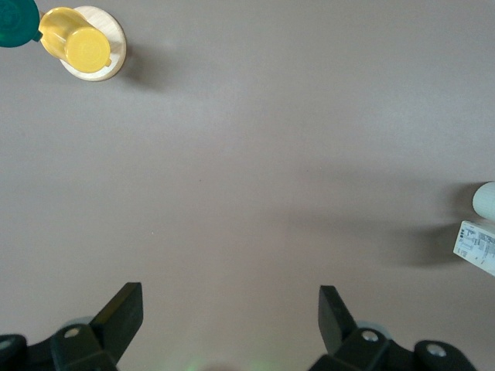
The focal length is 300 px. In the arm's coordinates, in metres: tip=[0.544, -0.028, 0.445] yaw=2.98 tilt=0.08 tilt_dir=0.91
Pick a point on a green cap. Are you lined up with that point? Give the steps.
Green cap: at (19, 15)
Spot straight below the gripper: (253, 184)
Gap right in the image ≈ -0.247 m
Gap up in the image ≈ 0.229 m
Image right, in the arm's axes = (cos(yaw), sin(yaw)) = (cos(2.98), sin(2.98)) = (-0.987, 0.161)
Image up, in the arm's axes = (-sin(yaw), cos(yaw)) = (-0.161, -0.987)
Move = gap right * image right + gap up * image up = -0.247 * (-0.987, 0.161) + 0.229 * (-0.161, -0.987) = (0.207, -0.266) m
New position = tip + move = (0.544, -0.028) + (0.207, -0.266) = (0.751, -0.294) m
Distance to move = sqrt(0.207^2 + (-0.266)^2) = 0.337 m
Lined up (within 0.02 m)? 0.337 >= 0.02, so no
